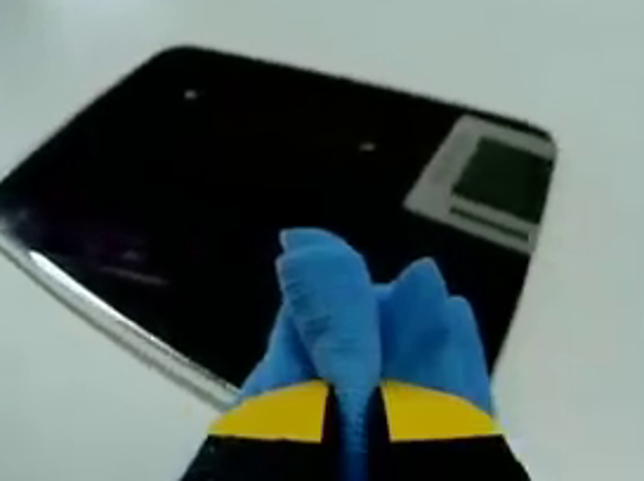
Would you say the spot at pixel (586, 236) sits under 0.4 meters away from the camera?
Yes
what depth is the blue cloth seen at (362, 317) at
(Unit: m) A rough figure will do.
0.12 meters from the camera.
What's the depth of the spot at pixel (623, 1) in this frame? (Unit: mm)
It's about 310 millimeters away.
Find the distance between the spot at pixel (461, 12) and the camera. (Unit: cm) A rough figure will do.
Looks like 30 centimeters.
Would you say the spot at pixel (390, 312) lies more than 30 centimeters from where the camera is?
No
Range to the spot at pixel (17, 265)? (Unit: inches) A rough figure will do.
The depth is 7 inches.
